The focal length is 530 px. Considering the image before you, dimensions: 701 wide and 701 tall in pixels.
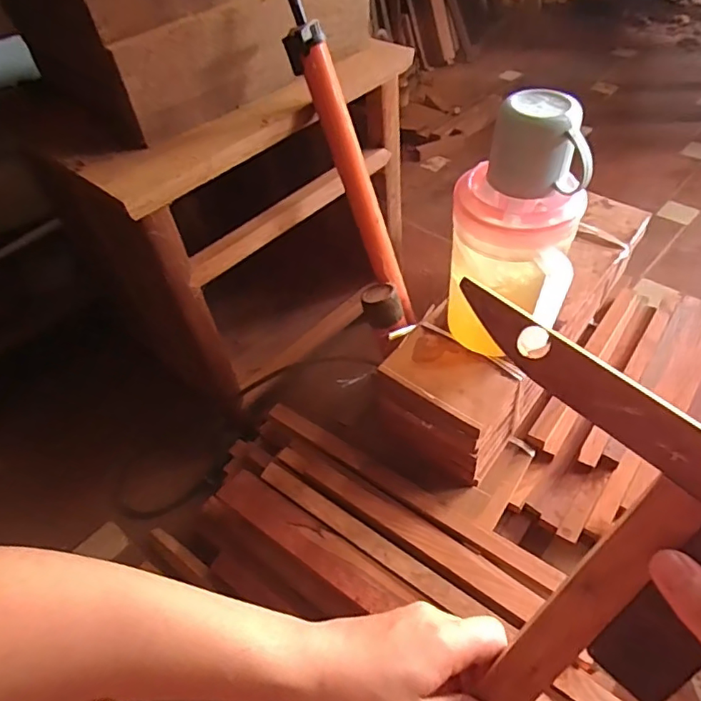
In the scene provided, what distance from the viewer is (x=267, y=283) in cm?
110.2

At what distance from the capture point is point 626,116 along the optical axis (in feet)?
5.267

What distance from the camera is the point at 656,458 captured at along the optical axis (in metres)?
0.266

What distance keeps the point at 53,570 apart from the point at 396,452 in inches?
21.89

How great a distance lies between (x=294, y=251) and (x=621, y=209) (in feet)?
2.019

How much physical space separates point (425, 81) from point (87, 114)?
4.479 ft

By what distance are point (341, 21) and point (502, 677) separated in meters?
0.762

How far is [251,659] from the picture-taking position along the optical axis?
0.935 feet

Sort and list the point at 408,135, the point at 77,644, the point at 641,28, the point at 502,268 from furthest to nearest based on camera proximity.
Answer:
1. the point at 641,28
2. the point at 408,135
3. the point at 502,268
4. the point at 77,644

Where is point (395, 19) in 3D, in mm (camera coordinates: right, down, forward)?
(136, -1001, 1606)

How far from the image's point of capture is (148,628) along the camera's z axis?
0.281 metres

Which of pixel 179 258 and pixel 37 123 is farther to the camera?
pixel 37 123

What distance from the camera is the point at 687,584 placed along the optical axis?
24.4cm

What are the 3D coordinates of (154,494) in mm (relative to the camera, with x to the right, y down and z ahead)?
(-328, 240, 886)

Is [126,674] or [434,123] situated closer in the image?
[126,674]

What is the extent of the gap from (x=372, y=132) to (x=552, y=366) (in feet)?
2.243

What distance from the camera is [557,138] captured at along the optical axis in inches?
19.53

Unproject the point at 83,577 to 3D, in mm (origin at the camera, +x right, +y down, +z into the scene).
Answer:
(-143, 122, 283)

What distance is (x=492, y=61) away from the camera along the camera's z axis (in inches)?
76.05

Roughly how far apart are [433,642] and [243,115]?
0.610 meters

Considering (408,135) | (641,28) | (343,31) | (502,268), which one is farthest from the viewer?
(641,28)

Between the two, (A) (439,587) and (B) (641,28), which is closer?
(A) (439,587)

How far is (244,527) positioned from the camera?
0.713 metres
